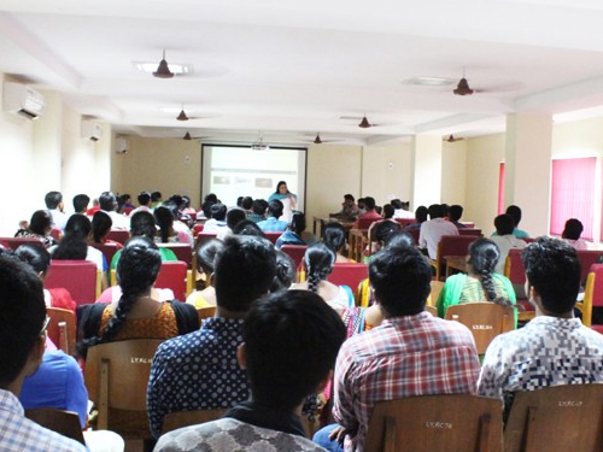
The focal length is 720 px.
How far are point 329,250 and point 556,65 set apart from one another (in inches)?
175

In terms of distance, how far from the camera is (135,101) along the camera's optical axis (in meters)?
10.8

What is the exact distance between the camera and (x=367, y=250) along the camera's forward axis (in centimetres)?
934

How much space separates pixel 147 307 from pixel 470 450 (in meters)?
1.40

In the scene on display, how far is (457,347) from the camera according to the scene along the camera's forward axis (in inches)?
85.2

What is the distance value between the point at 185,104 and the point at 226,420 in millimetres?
10030

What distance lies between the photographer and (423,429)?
196 cm

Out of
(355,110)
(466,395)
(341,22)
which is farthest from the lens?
(355,110)

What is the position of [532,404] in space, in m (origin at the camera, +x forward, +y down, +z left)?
(2.11, 0.53, -0.69)

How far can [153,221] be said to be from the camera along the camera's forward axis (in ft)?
19.5

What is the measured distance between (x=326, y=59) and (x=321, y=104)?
3.06m

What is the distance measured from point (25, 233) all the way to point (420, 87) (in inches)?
191

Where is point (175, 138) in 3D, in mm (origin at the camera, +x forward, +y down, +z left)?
(17644, -2118, 3018)

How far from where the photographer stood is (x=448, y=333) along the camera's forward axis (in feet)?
7.18

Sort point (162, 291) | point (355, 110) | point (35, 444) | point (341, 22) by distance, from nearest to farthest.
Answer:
point (35, 444) < point (162, 291) < point (341, 22) < point (355, 110)

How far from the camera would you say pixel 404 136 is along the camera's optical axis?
14897mm

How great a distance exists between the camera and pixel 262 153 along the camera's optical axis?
17.8m

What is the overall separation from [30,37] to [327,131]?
9.34m

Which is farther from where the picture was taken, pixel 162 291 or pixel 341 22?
pixel 341 22

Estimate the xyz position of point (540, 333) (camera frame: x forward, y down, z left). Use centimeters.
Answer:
(225, 34, -76)

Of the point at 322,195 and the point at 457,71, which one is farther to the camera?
the point at 322,195

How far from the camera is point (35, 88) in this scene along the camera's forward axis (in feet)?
28.4

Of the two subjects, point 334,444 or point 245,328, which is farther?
point 334,444
